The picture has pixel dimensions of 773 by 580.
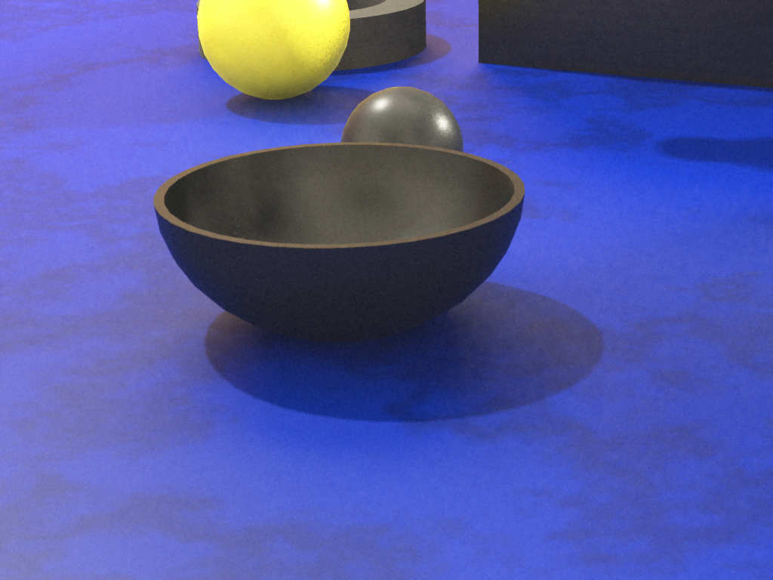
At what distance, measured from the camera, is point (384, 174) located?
0.550m

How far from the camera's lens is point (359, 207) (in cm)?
55.1

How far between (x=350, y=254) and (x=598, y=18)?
379 millimetres

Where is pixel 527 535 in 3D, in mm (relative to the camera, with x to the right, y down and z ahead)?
(31, 54, 382)

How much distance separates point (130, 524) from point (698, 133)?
378 mm

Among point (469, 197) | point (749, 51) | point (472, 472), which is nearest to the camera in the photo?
point (472, 472)

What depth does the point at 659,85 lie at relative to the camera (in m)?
0.781

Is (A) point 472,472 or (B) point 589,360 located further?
(B) point 589,360

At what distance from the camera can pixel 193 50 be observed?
2.882 ft

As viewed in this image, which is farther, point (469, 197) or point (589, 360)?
point (469, 197)

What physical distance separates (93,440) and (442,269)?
0.337 feet

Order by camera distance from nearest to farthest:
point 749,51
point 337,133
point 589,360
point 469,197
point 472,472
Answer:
point 472,472 → point 589,360 → point 469,197 → point 337,133 → point 749,51

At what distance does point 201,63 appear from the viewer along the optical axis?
84.9cm

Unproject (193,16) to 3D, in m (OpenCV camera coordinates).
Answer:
(-0.107, -0.151, 0.965)

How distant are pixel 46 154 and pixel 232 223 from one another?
0.605 ft

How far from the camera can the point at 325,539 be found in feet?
1.255

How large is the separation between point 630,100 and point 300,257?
13.19 inches

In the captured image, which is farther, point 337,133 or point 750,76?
point 750,76

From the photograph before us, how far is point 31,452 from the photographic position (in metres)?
0.429

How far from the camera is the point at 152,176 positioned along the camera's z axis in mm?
661

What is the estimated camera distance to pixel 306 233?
54.7 cm

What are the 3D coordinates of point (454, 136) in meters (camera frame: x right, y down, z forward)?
(0.023, -0.052, 0.597)

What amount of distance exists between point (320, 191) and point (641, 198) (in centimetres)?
13.0
